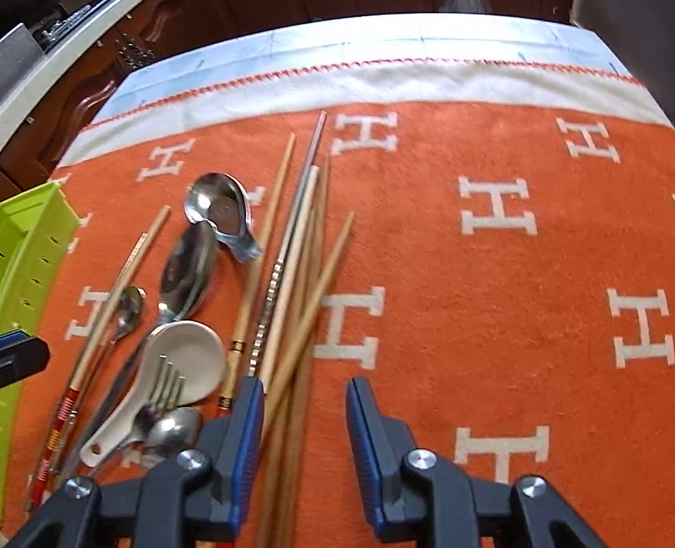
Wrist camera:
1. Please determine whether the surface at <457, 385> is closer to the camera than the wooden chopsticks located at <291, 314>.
yes
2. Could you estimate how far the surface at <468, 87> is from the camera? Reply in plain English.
The surface at <468, 87> sits about 27.4 cm away.
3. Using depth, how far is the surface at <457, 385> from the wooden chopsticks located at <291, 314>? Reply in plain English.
About 9.2 cm, straight-line.
